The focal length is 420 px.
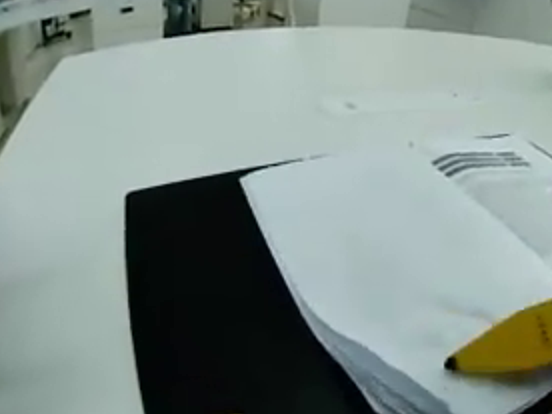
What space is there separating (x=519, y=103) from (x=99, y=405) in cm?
73.2

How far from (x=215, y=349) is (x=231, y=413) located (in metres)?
0.045

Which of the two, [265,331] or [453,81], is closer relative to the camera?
[265,331]

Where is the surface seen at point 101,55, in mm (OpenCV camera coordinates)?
(-429, -345, 886)

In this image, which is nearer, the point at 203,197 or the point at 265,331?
the point at 265,331

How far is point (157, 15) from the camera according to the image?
6.712 ft

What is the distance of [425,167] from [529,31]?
283.0 centimetres

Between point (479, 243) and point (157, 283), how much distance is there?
0.247 m

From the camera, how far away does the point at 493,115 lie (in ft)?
1.860

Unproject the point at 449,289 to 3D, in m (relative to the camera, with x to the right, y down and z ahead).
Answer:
(0.117, 0.056, 0.267)

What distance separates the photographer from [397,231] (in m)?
0.324

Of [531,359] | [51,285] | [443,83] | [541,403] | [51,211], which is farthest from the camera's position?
[443,83]

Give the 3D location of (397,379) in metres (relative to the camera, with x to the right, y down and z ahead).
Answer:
(0.063, 0.096, 0.214)

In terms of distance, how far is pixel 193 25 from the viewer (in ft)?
14.649

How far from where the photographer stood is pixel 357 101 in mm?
586

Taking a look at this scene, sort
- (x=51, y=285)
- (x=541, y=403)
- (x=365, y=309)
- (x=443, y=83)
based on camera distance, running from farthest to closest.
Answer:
(x=443, y=83)
(x=51, y=285)
(x=365, y=309)
(x=541, y=403)

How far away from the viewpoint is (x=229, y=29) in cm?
476.2

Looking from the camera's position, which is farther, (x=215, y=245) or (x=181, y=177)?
(x=181, y=177)

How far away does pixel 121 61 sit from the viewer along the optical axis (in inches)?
32.08

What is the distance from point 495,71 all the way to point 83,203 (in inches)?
33.26

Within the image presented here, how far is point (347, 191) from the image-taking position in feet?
1.231

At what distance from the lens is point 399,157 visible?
0.426 metres

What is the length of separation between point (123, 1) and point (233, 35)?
1.470m
